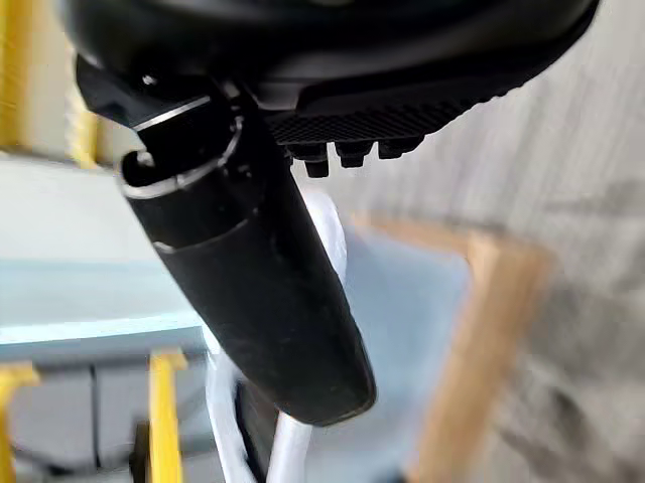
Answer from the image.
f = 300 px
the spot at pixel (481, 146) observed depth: 68.4 cm
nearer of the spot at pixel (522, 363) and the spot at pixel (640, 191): the spot at pixel (640, 191)
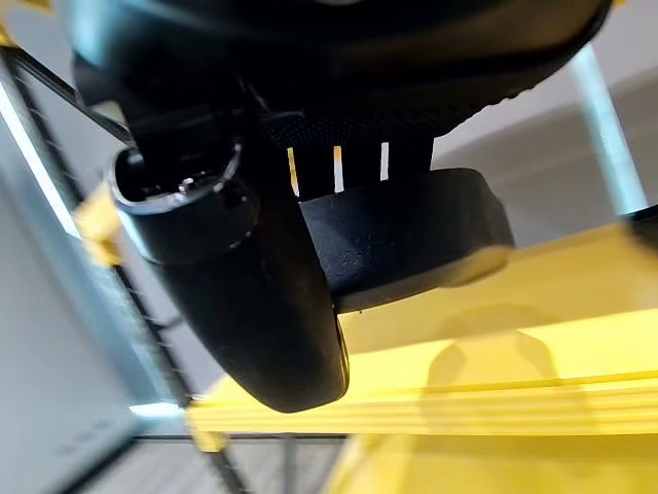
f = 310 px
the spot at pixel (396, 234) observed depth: 7.9 cm
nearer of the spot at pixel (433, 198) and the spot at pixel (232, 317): the spot at pixel (232, 317)
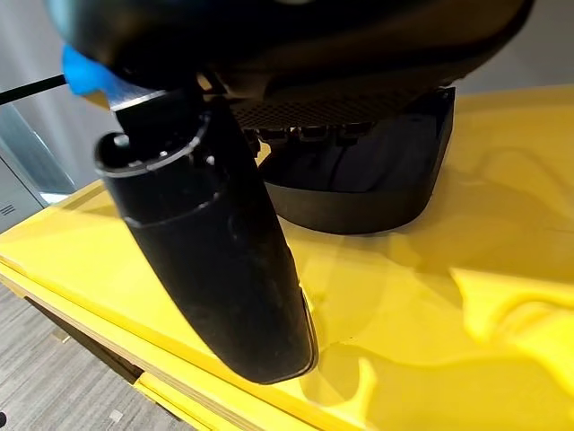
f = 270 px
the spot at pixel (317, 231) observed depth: 23.3 cm
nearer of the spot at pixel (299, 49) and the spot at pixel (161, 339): the spot at pixel (299, 49)
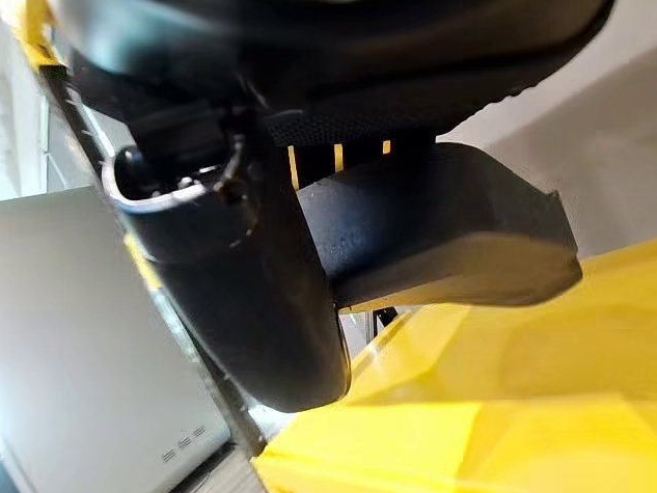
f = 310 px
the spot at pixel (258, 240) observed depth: 5.4 cm
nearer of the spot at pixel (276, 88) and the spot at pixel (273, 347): the spot at pixel (276, 88)
